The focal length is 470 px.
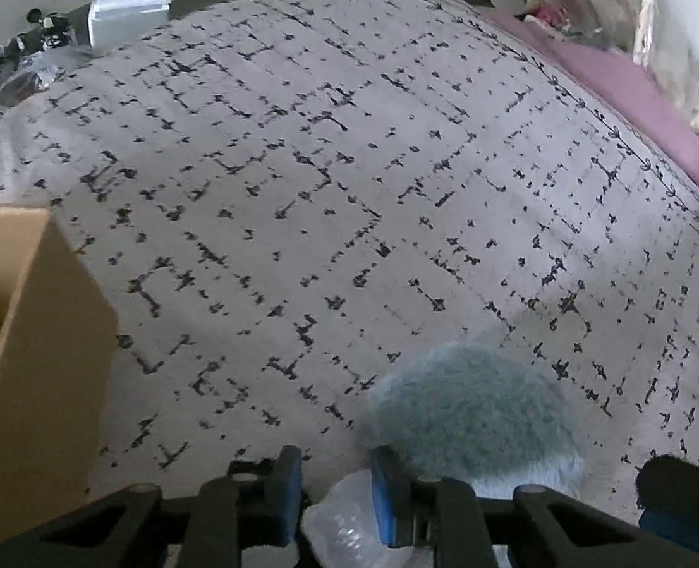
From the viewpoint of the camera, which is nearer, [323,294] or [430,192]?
[323,294]

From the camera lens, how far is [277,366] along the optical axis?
210mm

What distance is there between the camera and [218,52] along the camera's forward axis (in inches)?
12.05

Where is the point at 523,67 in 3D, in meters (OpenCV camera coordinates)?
(0.155, -0.199, 0.373)

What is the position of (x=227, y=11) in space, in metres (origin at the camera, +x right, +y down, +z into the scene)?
(-0.097, -0.229, 0.334)

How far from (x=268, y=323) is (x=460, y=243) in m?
0.122

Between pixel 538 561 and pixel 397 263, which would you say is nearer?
pixel 538 561

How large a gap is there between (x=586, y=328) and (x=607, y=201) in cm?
12.3

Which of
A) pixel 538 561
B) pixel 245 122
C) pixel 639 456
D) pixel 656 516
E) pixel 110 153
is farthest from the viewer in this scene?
pixel 245 122

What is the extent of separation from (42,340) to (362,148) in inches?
8.69

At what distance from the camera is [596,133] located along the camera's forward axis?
35.7 centimetres

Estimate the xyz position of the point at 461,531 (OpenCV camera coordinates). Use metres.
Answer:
(0.020, 0.042, 0.072)

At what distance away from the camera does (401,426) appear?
15.1 cm

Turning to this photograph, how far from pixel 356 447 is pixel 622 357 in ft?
0.584

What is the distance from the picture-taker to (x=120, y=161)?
0.807 feet

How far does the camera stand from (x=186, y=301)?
8.58 inches

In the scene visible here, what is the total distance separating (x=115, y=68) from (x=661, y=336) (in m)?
0.419

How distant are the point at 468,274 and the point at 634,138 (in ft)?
0.884

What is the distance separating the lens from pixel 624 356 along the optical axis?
25.5 cm

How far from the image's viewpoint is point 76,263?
0.142 m

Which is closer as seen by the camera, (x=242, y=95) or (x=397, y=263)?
(x=397, y=263)

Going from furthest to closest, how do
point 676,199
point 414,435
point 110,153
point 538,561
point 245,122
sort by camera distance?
point 676,199 → point 245,122 → point 110,153 → point 414,435 → point 538,561

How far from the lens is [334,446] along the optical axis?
0.197 metres
